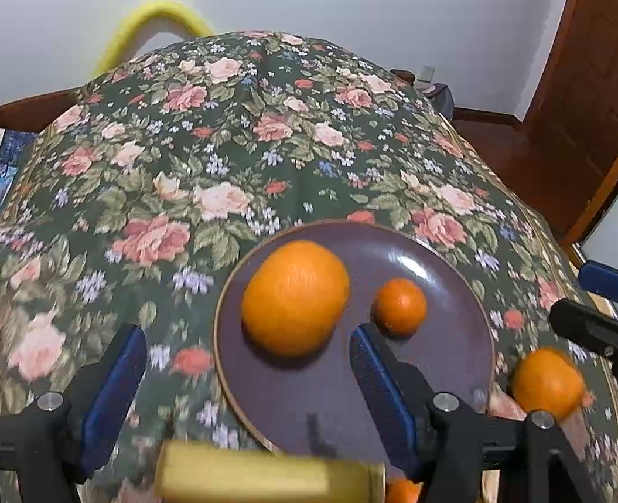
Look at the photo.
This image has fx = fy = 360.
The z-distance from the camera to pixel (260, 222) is 313 mm.
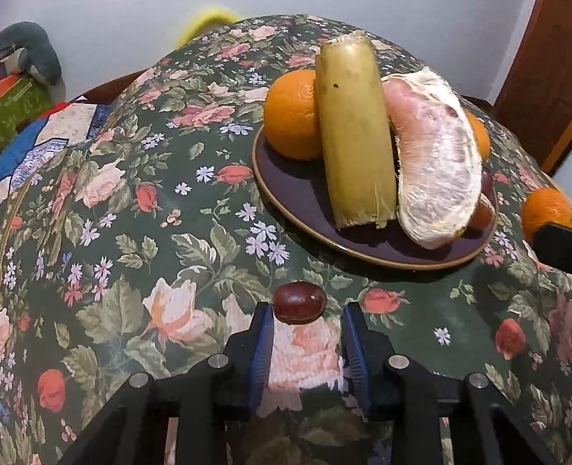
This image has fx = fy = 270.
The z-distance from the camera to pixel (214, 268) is 137 mm.
